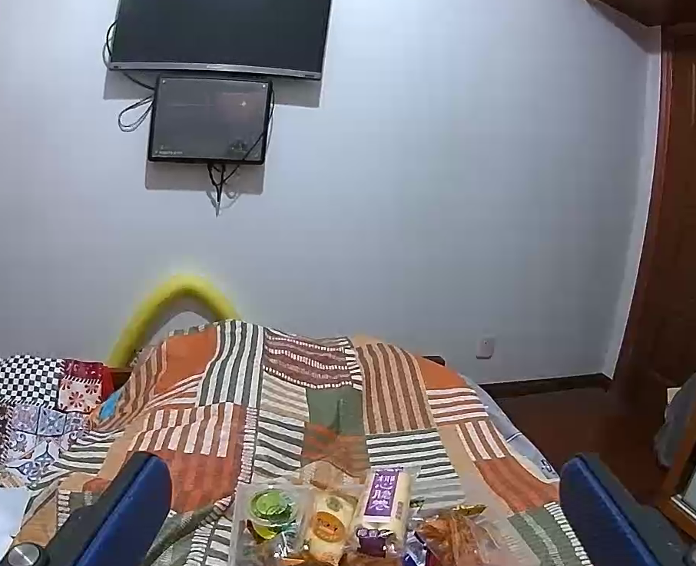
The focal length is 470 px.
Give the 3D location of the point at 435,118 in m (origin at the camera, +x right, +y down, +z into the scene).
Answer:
(0.326, -0.633, 1.709)

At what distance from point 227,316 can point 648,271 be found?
6.491 feet

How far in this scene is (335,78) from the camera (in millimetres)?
1571

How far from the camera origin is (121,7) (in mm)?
1238

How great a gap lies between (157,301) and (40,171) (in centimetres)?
63.8

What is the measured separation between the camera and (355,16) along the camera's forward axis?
1.53 m

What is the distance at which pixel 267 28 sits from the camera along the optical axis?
1399 millimetres

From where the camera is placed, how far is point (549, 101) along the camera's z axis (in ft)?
6.00

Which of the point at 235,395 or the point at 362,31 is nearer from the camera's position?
the point at 235,395

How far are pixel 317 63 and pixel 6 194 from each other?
1175 millimetres

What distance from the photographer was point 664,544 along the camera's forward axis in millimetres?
68

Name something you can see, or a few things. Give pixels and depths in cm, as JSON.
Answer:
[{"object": "cream packet", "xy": [328, 519], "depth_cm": 34.9}, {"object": "green-lidded cup", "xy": [272, 507], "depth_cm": 40.2}, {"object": "purple-labelled white packet", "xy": [386, 500], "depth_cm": 36.4}]

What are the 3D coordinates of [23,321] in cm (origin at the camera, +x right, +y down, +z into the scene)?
(-119.2, 11.6, 143.2)

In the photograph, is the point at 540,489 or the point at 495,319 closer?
the point at 540,489

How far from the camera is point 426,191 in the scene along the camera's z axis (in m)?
1.77

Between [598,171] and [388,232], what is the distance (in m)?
1.12

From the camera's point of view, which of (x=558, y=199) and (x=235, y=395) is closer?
(x=235, y=395)

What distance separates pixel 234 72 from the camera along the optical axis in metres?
1.42
